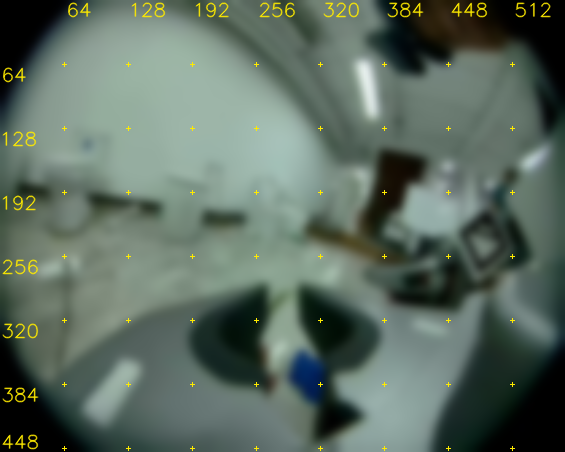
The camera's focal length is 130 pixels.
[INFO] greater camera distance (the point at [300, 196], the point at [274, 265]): The point at [300, 196].
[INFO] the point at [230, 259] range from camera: 83cm.
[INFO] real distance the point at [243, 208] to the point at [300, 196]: 138cm.
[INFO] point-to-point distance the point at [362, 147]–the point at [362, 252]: 271cm.
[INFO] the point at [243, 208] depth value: 193cm.
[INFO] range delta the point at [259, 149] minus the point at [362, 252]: -62cm.
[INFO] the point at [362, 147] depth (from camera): 298cm.
